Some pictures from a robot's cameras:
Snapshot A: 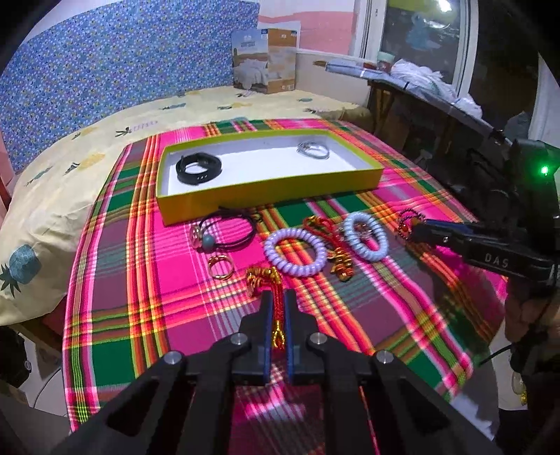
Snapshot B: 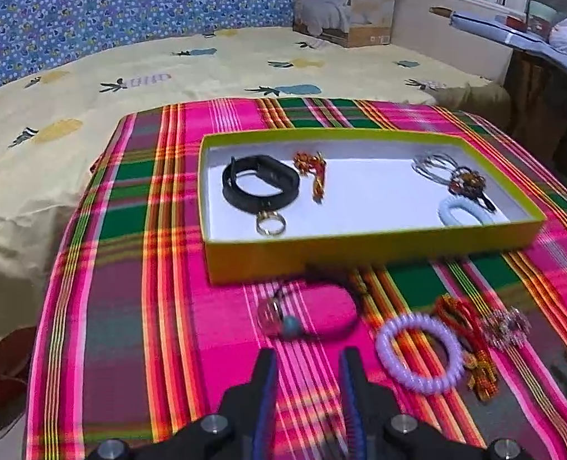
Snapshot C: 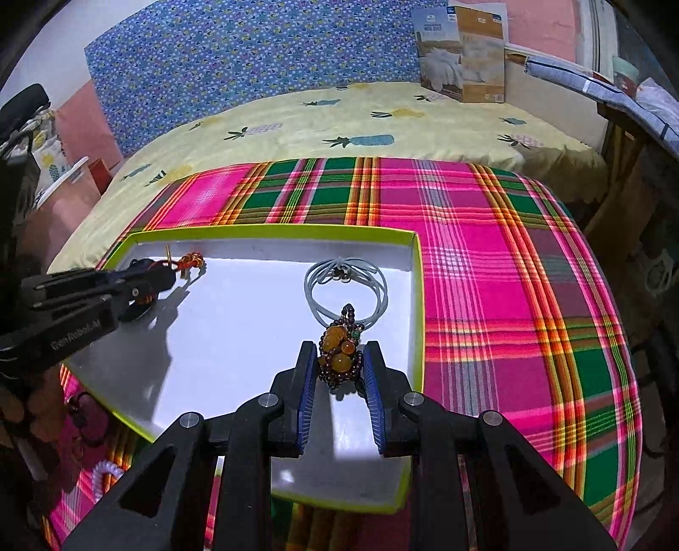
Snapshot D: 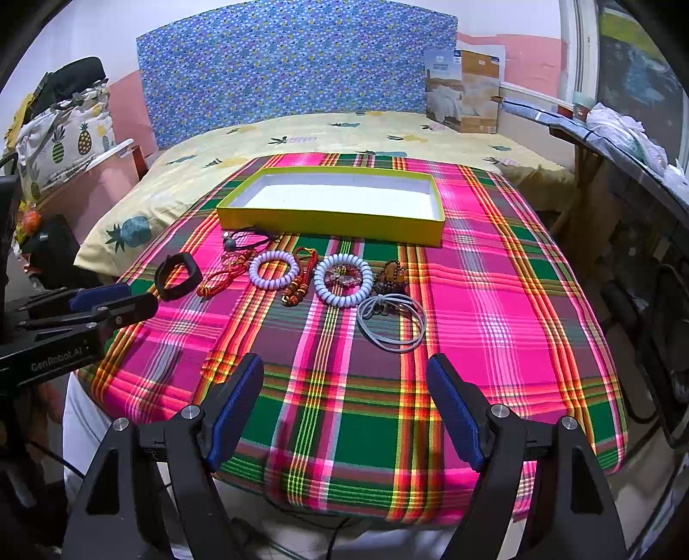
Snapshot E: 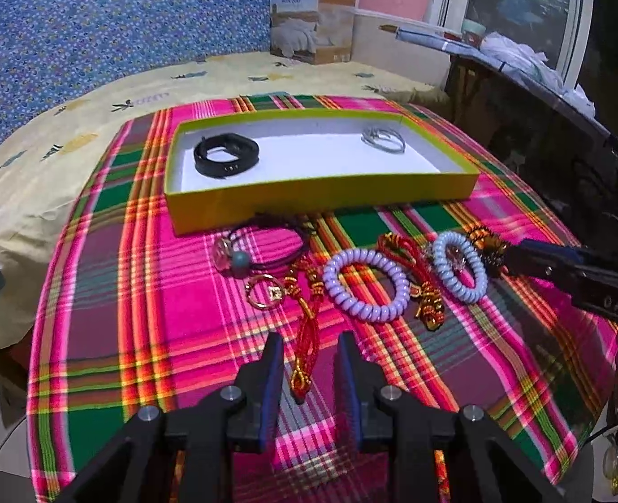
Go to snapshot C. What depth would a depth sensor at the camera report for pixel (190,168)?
Around 58.8 cm.
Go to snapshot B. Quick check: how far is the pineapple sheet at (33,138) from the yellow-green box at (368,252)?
I get 69.2 cm.
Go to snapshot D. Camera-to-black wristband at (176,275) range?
It's about 26.2 cm away.
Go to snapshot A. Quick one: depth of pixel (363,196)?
Roughly 26.1 cm.
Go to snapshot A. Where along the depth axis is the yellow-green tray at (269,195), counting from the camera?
Depth: 21.7 cm.
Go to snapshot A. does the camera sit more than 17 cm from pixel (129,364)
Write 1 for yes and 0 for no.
0
